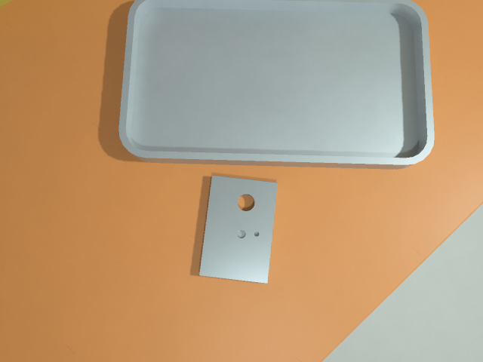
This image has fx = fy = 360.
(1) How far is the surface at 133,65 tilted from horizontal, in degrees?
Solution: 84°.
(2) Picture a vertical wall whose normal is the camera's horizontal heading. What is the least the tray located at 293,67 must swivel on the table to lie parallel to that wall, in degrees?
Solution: 2°.
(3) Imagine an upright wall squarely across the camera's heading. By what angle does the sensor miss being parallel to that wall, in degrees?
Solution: 81°.
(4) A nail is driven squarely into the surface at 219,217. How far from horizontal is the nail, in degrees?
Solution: 90°.
